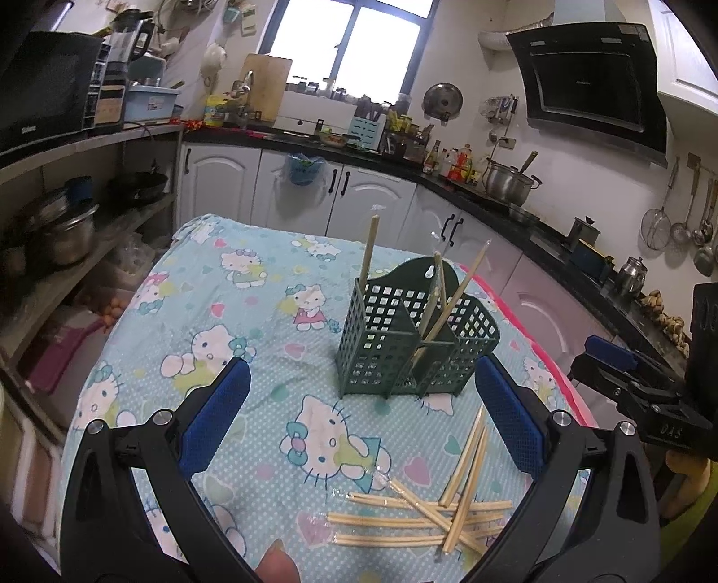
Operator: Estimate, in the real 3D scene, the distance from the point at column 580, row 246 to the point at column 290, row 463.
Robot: That's roughly 0.892 m.
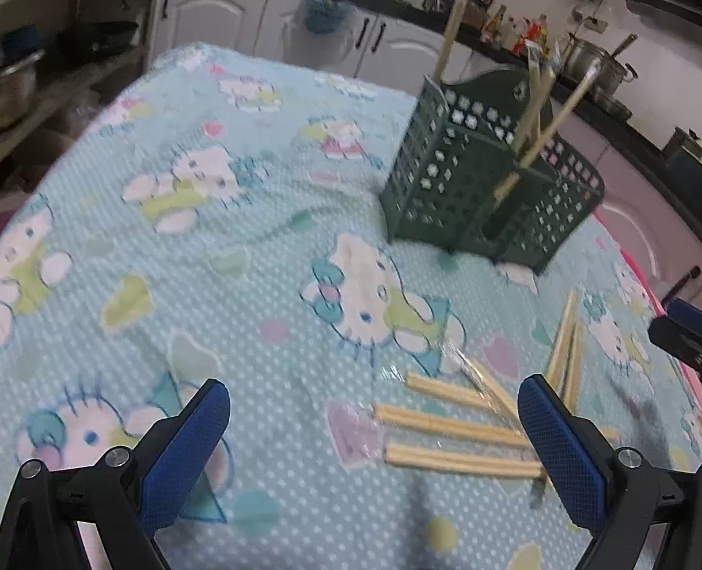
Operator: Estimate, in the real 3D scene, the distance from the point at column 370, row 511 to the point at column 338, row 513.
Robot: That's roughly 0.015 m.
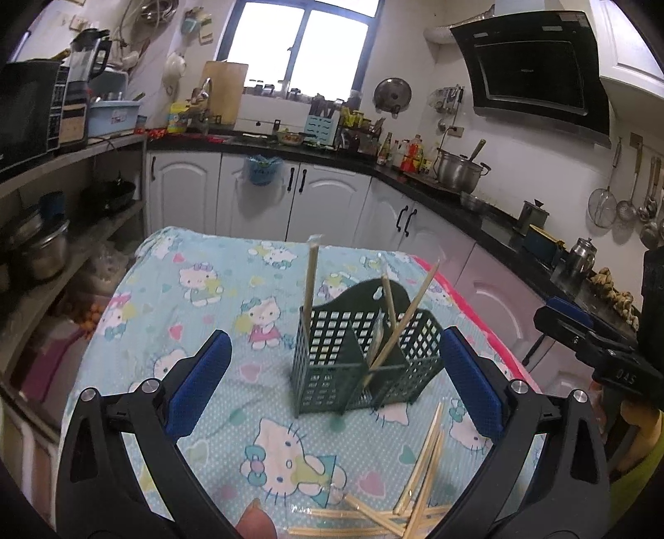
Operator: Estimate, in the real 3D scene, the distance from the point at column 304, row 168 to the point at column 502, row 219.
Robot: That's roughly 1.049 m.
